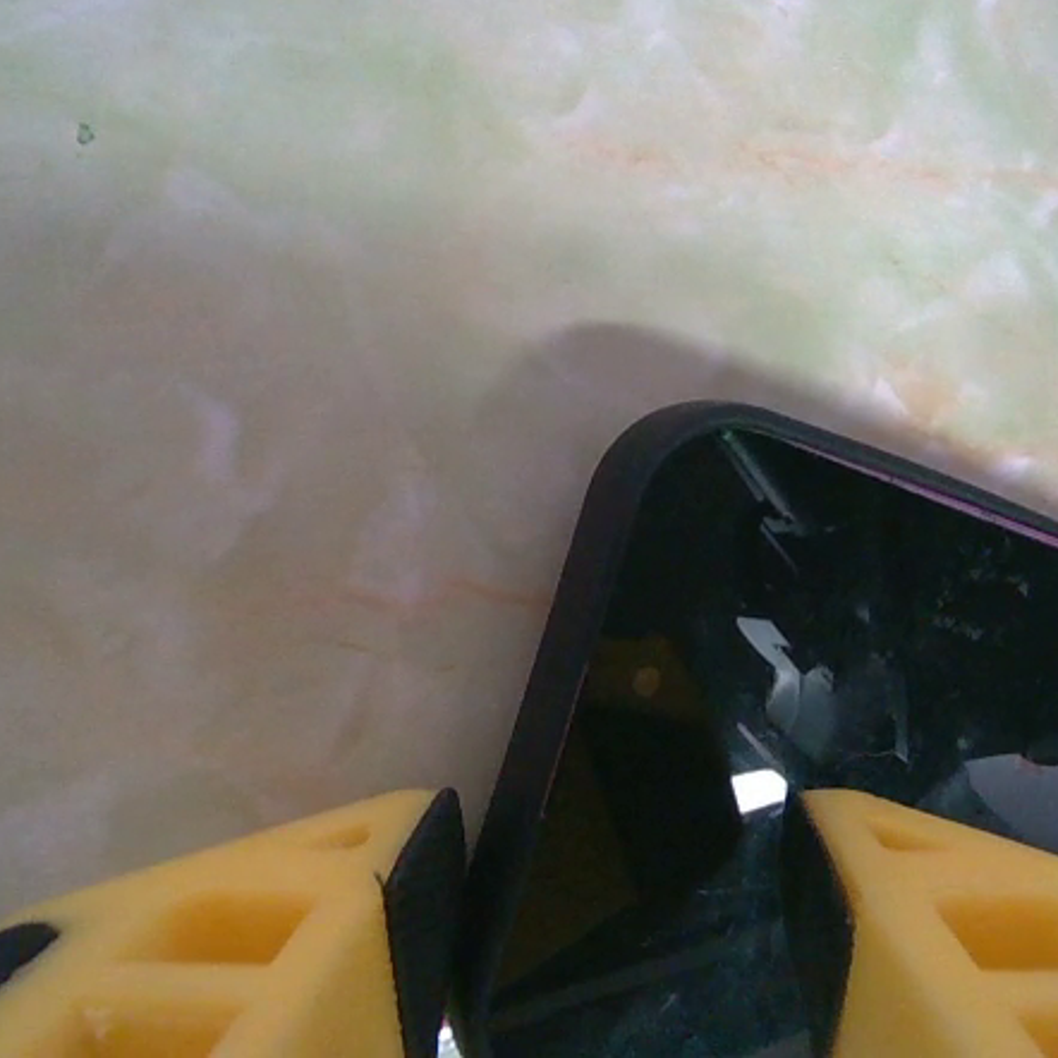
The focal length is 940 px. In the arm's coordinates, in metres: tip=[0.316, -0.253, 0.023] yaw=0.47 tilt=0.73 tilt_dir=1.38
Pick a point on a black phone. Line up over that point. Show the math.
Black phone: pixel (795, 609)
Where the gripper would land: (623, 776)
Gap right in the image ≈ 0.018 m
Gap up in the image ≈ 0.017 m
Image right, in the arm's axes = (cos(yaw), sin(yaw)) = (cos(0.47), sin(0.47)) = (0.892, 0.453)
Image up, in the arm's axes = (-sin(yaw), cos(yaw)) = (-0.453, 0.892)
Move = gap right × image right + gap up × image up = 0.018 × (0.892, 0.453) + 0.017 × (-0.453, 0.892) = (0.008, 0.023) m
Goal = tip + move = (0.316, -0.253) + (0.008, 0.023) = (0.324, -0.230) m
Distance to move = √(0.008² + 0.023²) = 0.024 m
Lined up to begin with (within 0.02 m)? 0.024 ≥ 0.02, so no
